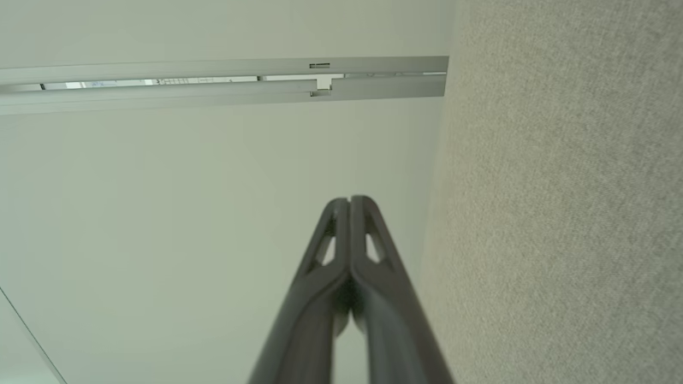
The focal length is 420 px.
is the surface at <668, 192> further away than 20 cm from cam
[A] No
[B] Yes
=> A
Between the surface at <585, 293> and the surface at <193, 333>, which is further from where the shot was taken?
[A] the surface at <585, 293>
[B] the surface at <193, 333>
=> B
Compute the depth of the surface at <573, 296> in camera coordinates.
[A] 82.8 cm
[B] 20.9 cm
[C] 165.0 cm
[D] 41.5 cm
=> B
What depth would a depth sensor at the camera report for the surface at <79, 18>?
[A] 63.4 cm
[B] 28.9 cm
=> A
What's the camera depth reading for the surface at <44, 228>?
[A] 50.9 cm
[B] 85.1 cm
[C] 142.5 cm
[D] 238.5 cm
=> B
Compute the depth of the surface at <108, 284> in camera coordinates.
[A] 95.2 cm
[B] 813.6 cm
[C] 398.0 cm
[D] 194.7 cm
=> A
